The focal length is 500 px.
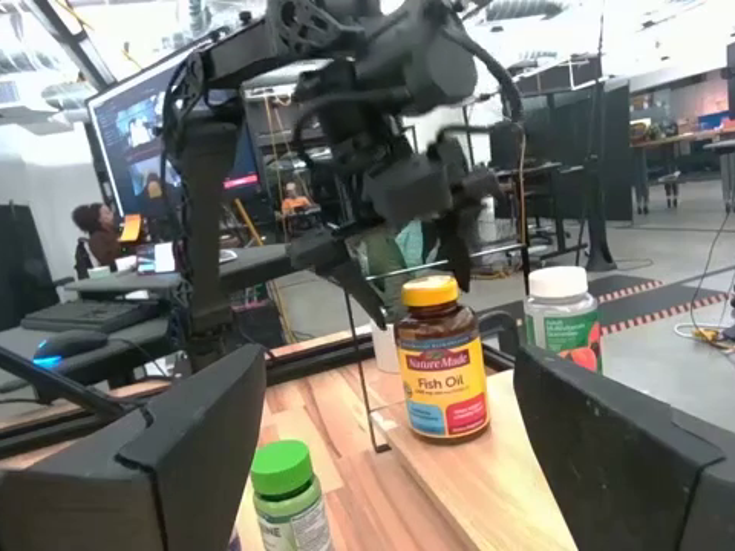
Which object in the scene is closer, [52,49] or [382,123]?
[382,123]

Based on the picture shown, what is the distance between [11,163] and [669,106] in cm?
574.5

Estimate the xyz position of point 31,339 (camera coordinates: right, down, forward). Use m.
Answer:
(-0.741, 0.140, 1.062)

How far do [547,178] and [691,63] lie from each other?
75.88 inches

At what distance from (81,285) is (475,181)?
1.261m

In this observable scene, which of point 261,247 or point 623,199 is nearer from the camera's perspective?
point 261,247

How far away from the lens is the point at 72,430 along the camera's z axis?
67.5 cm

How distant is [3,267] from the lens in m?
3.982

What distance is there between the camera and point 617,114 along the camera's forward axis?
3.927 meters

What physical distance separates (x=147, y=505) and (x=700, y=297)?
375.7 cm

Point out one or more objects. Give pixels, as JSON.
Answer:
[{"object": "green label", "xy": [559, 325]}]

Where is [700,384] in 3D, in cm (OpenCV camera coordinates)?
(140.8, 46.4, 213.8)

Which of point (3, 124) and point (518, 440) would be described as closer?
point (518, 440)

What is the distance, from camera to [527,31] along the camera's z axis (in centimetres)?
473.1

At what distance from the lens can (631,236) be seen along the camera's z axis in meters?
4.561

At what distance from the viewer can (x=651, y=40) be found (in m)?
4.452

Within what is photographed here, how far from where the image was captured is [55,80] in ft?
13.664

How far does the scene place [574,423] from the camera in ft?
0.277
